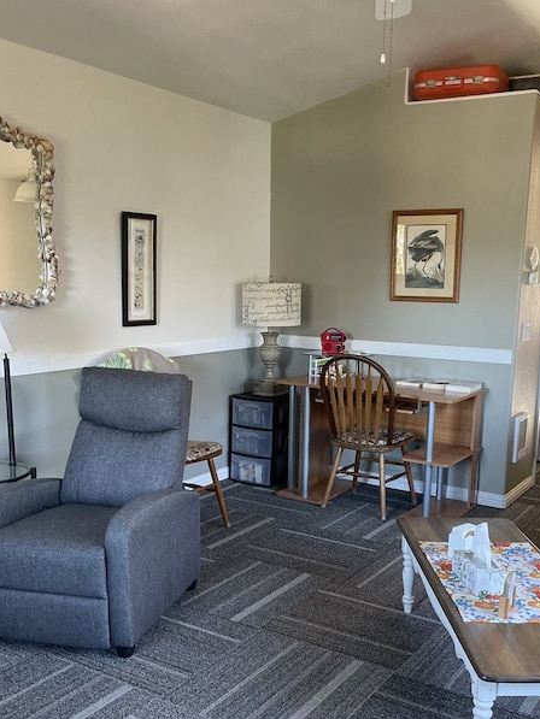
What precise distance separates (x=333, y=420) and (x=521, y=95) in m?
2.07

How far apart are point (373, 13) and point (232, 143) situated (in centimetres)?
130

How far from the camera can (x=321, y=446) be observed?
15.8ft

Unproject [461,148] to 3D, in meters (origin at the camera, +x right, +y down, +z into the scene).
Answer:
(1.11, -1.21, 4.40)

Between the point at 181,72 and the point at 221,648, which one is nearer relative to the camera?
the point at 221,648

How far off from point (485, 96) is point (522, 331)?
52.9 inches

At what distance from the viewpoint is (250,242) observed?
5026 millimetres

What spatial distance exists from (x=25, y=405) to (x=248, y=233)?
2025 mm

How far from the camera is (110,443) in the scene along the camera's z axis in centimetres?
322

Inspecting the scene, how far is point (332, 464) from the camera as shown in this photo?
494 centimetres

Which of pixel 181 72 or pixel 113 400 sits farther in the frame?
pixel 181 72

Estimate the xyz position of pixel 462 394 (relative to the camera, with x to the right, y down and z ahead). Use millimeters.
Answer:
(1071, 195, 4134)

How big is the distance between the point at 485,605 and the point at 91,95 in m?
3.03

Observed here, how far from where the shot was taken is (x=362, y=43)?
4.12 metres

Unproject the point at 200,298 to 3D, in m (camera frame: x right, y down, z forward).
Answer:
(-0.42, -0.37, 4.65)

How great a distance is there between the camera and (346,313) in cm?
489

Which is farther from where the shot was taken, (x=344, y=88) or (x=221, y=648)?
(x=344, y=88)

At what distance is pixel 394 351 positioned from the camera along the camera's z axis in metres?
4.71

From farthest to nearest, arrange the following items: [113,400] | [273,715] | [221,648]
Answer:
[113,400] > [221,648] > [273,715]

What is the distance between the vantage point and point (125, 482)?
3.13 meters

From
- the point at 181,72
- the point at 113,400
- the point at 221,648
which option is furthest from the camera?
the point at 181,72

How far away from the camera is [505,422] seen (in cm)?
435

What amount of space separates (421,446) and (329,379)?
856 mm
